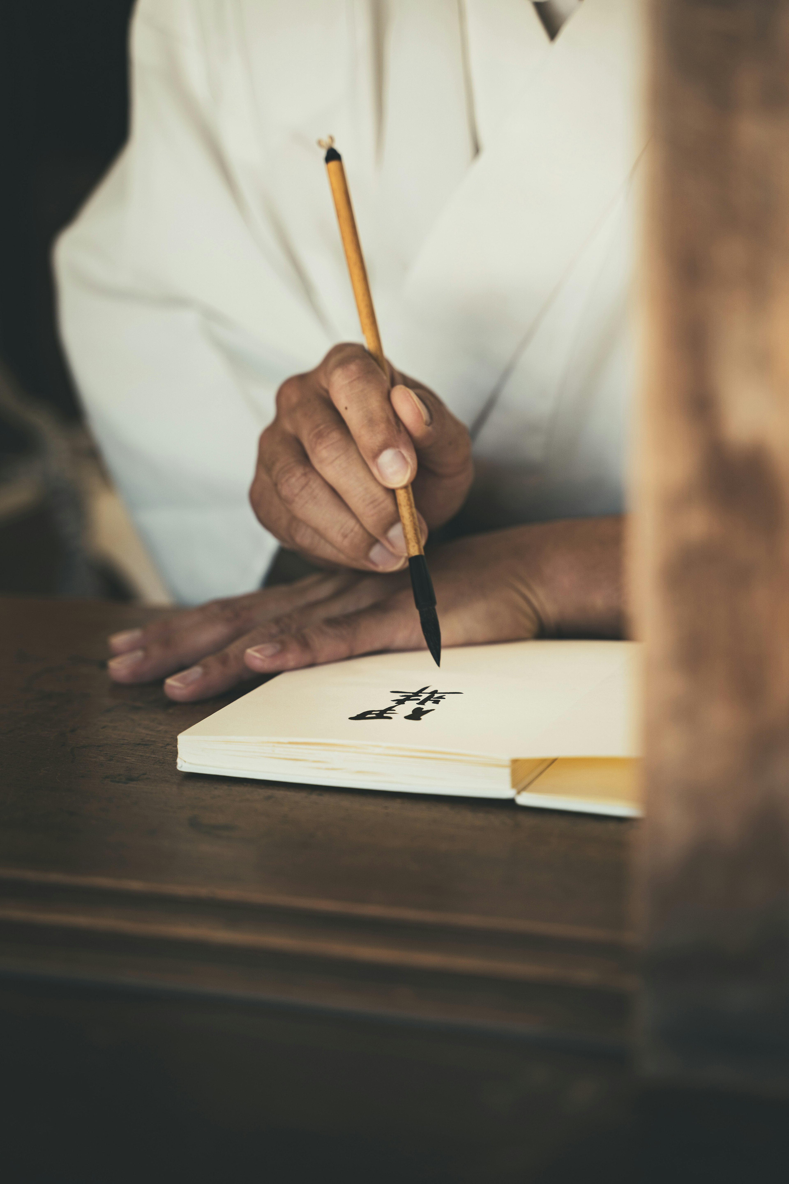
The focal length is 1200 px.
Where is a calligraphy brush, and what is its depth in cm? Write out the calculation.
Location: (375, 349)
Edge pixels: (329, 136), (439, 666)
Apparent size = √((439 − 329)² + (666 − 136)²) = 541 px
True size ≈ 22.4 cm
Distance = focal length × true size / apparent size = 1200 × 22.4 / 541 = 49.7 cm
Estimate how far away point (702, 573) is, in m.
0.275
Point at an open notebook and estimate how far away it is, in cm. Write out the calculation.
Location: (444, 726)
Edge pixels: (181, 733), (632, 722)
Apparent size = √((632 − 181)² + (733 − 722)²) = 451 px
True size ≈ 15.5 cm
Distance = focal length × true size / apparent size = 1200 × 15.5 / 451 = 41.2 cm
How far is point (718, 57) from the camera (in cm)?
26.9
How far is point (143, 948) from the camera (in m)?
0.326
